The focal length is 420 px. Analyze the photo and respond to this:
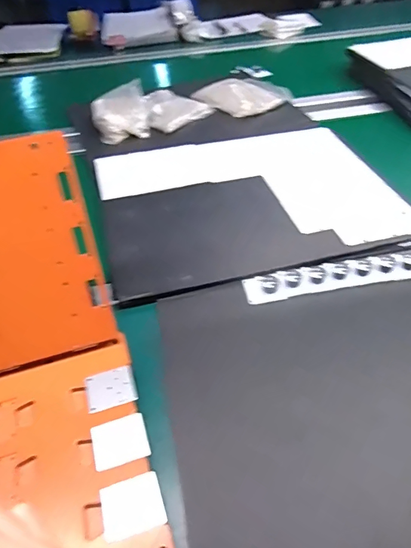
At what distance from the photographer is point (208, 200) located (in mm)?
723

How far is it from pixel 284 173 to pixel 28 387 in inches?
21.19

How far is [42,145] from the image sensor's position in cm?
44.4

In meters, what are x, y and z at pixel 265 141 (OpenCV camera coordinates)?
(0.115, -0.255, 0.809)

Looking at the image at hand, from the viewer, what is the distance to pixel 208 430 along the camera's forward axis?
0.462 meters

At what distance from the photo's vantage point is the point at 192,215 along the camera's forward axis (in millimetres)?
699

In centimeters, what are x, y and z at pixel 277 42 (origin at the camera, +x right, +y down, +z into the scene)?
(22.6, -72.7, 132.3)

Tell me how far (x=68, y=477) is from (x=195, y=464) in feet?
0.404

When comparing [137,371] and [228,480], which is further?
[137,371]

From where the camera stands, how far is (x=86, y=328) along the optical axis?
47.4 centimetres

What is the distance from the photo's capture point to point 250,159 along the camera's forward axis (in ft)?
2.553

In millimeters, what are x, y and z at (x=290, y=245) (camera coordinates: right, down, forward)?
(129, -43, 640)

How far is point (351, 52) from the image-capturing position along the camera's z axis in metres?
1.079

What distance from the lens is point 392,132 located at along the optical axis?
2.914 ft

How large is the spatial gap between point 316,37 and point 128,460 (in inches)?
52.78

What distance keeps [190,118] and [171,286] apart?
1.656 feet

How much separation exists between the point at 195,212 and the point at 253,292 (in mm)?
199

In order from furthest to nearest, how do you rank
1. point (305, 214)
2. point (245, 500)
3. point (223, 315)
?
point (305, 214), point (223, 315), point (245, 500)

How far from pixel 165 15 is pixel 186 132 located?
826 mm

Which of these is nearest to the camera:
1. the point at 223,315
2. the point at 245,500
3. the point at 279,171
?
the point at 245,500

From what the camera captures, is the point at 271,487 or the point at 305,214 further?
the point at 305,214

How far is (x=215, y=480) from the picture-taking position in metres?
0.422

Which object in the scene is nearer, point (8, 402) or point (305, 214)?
point (8, 402)
